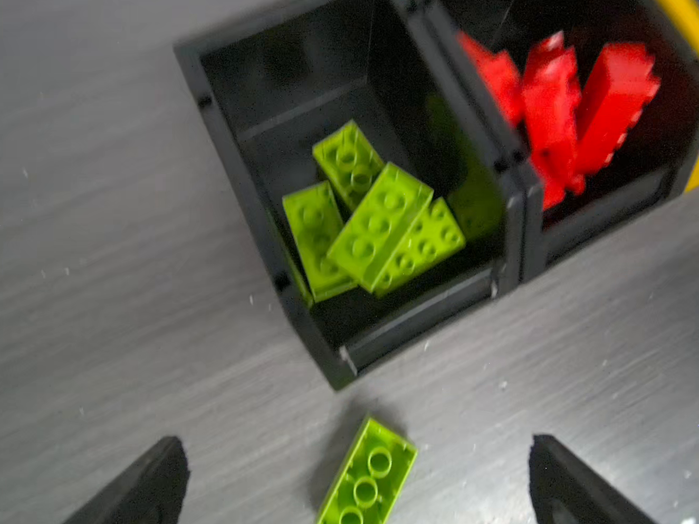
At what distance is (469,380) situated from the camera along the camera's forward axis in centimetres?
22.2

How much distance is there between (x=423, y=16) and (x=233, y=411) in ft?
0.751

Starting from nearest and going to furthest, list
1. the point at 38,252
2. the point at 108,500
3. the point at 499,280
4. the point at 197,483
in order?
the point at 108,500, the point at 499,280, the point at 197,483, the point at 38,252

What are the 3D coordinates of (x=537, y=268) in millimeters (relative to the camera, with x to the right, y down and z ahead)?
(104, 3, 195)

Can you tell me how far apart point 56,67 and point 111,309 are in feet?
0.574

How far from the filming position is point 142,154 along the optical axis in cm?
24.5

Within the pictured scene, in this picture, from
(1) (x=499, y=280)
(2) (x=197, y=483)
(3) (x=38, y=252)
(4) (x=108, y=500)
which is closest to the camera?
(4) (x=108, y=500)

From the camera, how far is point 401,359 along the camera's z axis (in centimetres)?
22.3

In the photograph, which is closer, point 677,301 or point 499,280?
point 499,280

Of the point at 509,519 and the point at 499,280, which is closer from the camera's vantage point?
the point at 499,280

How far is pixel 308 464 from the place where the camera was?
21.2 centimetres

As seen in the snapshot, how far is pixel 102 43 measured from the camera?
26.1 centimetres

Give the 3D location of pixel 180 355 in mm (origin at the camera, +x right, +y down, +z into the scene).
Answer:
(-105, 54, 222)

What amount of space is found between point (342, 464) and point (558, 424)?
0.135 metres

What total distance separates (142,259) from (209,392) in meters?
0.092

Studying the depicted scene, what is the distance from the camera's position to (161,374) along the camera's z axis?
22.0 centimetres

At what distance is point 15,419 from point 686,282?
43.4 cm

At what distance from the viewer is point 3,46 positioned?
259mm

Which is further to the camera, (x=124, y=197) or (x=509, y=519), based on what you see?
(x=124, y=197)

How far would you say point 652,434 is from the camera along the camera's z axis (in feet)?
0.722

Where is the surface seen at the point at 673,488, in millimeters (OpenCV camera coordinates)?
(197, 130, 215)

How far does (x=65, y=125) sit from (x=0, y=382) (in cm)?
16.3

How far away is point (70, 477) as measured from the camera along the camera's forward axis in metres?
0.209
